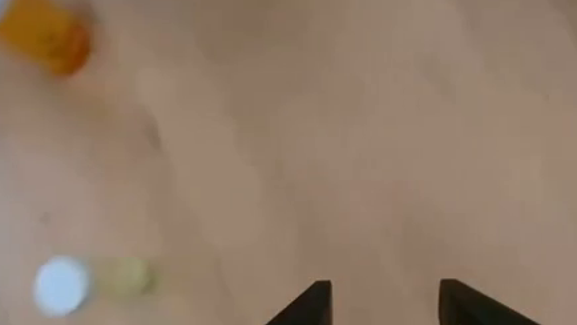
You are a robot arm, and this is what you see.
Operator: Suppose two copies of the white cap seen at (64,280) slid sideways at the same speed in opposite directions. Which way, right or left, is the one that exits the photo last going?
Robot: right
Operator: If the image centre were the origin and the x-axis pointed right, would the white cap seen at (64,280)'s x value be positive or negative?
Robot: negative
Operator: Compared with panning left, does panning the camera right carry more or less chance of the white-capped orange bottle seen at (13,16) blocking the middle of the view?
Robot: less
